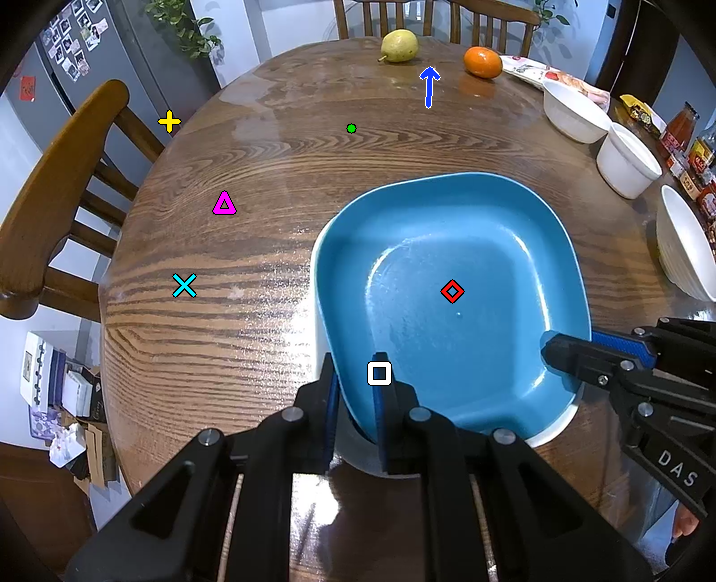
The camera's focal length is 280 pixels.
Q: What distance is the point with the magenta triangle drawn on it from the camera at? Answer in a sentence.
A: That's 20.2cm.
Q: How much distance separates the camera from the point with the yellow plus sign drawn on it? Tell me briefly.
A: Close to 70.2cm.
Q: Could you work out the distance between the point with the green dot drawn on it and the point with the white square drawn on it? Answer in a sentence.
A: I'd say 23.1cm.
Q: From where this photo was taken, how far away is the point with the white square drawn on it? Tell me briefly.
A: About 10.0cm.
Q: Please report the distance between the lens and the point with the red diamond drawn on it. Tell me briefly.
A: 13.5cm, roughly.
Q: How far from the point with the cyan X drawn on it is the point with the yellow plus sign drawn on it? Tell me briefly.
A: approx 102.0cm
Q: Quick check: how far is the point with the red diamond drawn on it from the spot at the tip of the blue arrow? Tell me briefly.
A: roughly 37.4cm
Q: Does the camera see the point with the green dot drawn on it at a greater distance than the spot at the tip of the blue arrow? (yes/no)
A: No
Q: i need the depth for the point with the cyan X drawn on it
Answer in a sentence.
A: I'd estimate 17.3cm.
